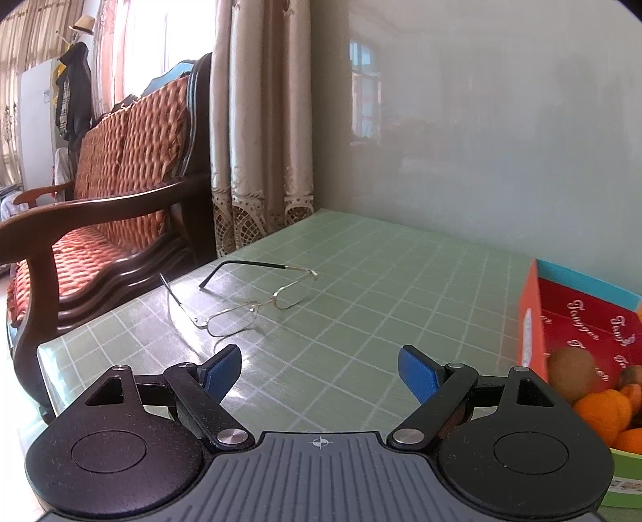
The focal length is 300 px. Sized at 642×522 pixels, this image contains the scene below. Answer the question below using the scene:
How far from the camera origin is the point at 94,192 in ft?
3.407

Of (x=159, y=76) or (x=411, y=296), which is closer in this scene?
(x=411, y=296)

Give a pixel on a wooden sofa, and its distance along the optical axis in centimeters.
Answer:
[112,209], 44.7 centimeters

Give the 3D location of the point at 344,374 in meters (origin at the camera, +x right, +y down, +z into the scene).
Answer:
(0.017, 0.070, 0.209)

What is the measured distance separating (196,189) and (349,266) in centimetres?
43.0

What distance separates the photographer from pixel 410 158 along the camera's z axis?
0.487 metres

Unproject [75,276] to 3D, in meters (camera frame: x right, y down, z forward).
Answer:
(-0.637, -0.003, 0.590)

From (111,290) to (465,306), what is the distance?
649mm

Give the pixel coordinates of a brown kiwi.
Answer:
[572, 372]

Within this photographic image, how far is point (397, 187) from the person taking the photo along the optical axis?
1.719ft

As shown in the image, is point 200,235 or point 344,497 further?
point 200,235

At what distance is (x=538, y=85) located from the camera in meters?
0.302

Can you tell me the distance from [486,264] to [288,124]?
42.4 cm

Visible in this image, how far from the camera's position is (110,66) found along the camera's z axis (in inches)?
41.39

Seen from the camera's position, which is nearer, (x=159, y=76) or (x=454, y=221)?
(x=454, y=221)

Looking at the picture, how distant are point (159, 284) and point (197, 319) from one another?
0.420 m

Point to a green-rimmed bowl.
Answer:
(626,488)

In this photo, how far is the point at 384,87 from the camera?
0.458 metres

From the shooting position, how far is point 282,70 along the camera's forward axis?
474 millimetres

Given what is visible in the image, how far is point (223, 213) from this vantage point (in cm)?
57.3
